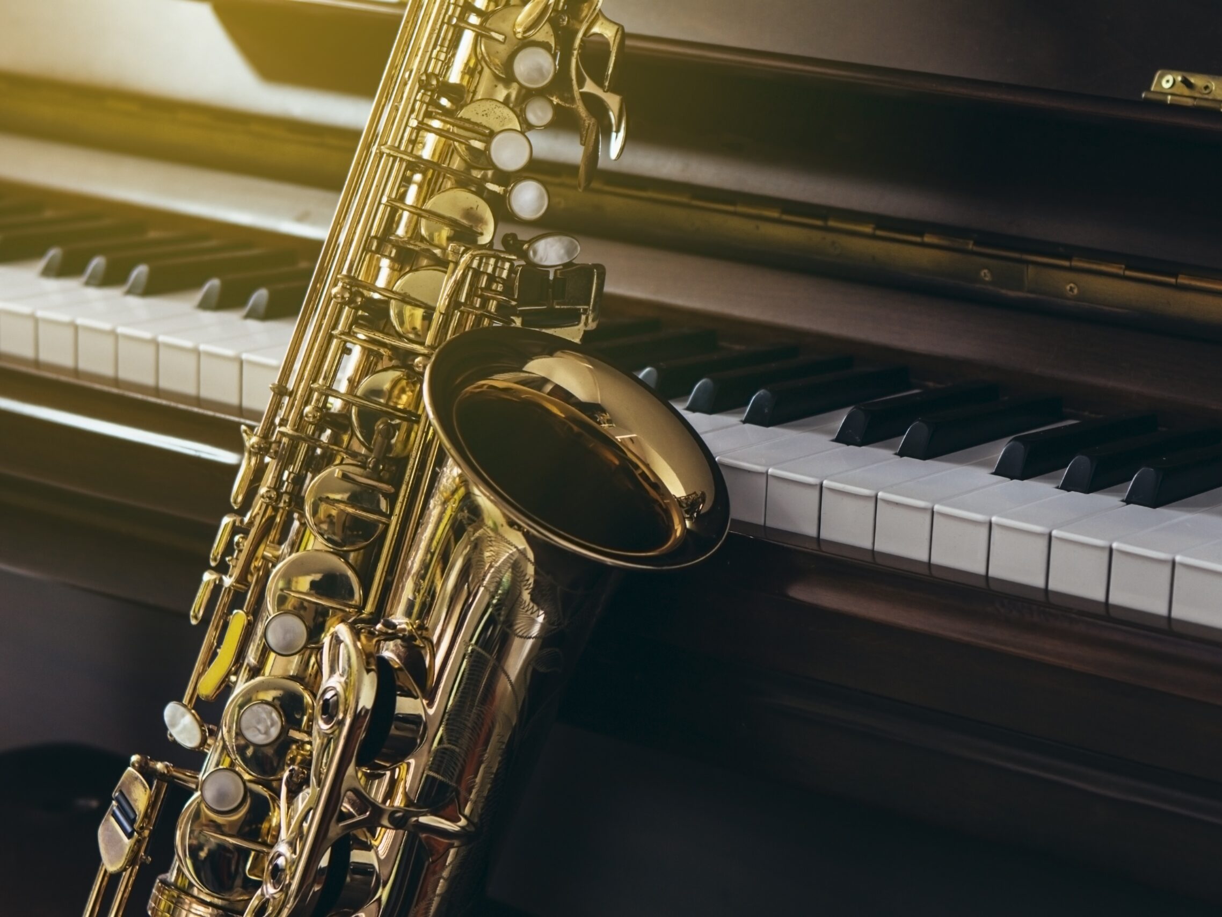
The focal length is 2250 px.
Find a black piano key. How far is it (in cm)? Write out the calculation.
Pixel: (1130, 456)
Edge pixels: (1060, 482), (1216, 428)
Size in pixels = √((1216 − 1060)² + (482 − 428)²) = 165 px
Real size ≈ 6.2 cm
Depth = focal length × real size / size in pixels = 2250 × 6.2 / 165 = 84.5 cm
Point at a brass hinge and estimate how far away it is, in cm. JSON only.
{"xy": [1204, 91], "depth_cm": 89.0}
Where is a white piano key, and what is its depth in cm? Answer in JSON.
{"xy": [1112, 525], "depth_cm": 79.0}
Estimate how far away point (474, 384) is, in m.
0.830
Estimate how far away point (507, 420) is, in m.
0.839
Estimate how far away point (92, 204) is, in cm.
118.1
